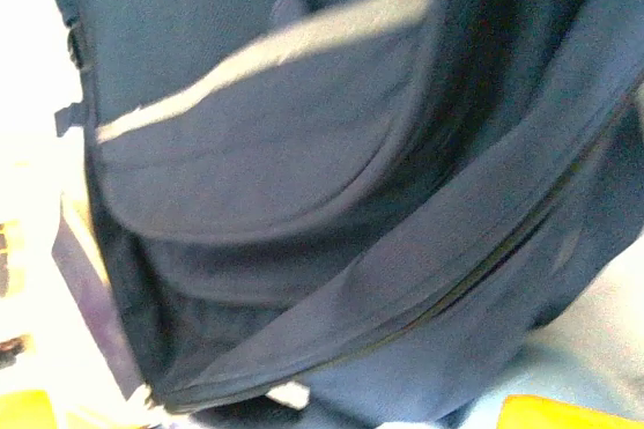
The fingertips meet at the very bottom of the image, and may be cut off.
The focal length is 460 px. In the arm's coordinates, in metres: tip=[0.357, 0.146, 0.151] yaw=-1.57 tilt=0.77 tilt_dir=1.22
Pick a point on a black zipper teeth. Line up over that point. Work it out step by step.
Black zipper teeth: pixel (519, 236)
Spot straight below the gripper: (373, 357)
Error right in the picture ~ 0.029 m
Error up in the picture ~ 0.034 m
Picture right, in the arm's axes = (cos(yaw), sin(yaw)) = (cos(-1.57), sin(-1.57)) = (0.001, -1.000)
Picture up, in the arm's axes = (-sin(yaw), cos(yaw)) = (1.000, 0.001)
Move = error right * picture right + error up * picture up = 0.029 * (0.001, -1.000) + 0.034 * (1.000, 0.001) = (0.034, -0.029) m
New position = tip + move = (0.357, 0.146) + (0.034, -0.029) = (0.391, 0.117) m
Length of the move = sqrt(0.034**2 + (-0.029)**2) = 0.045 m
Lined up before the move (within 0.02 m)? 0.045 >= 0.02, so no
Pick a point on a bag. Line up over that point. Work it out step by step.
Bag: pixel (364, 168)
Spot straight below the gripper: (373, 357)
Error right in the picture ~ -0.014 m
Error up in the picture ~ 0.049 m
Picture right, in the arm's axes = (cos(yaw), sin(yaw)) = (cos(-1.57), sin(-1.57)) = (0.001, -1.000)
Picture up, in the arm's axes = (-sin(yaw), cos(yaw)) = (1.000, 0.001)
Move = error right * picture right + error up * picture up = -0.014 * (0.001, -1.000) + 0.049 * (1.000, 0.001) = (0.049, 0.014) m
New position = tip + move = (0.357, 0.146) + (0.049, 0.014) = (0.406, 0.160) m
Length of the move = sqrt(0.049**2 + 0.014**2) = 0.051 m
Lined up before the move (within 0.02 m)? 0.051 >= 0.02, so no
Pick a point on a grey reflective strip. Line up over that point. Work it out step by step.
Grey reflective strip: pixel (398, 6)
Spot straight below the gripper: (373, 357)
Error right in the picture ~ -0.007 m (measured in the arm's xy plane; from this camera angle, the point appears right of the landing spot)
Error up in the picture ~ 0.091 m
Picture right, in the arm's axes = (cos(yaw), sin(yaw)) = (cos(-1.57), sin(-1.57)) = (0.001, -1.000)
Picture up, in the arm's axes = (-sin(yaw), cos(yaw)) = (1.000, 0.001)
Move = error right * picture right + error up * picture up = -0.007 * (0.001, -1.000) + 0.091 * (1.000, 0.001) = (0.091, 0.007) m
New position = tip + move = (0.357, 0.146) + (0.091, 0.007) = (0.448, 0.153) m
Length of the move = sqrt(0.091**2 + 0.007**2) = 0.091 m
Lined up before the move (within 0.02 m)? 0.091 >= 0.02, so no
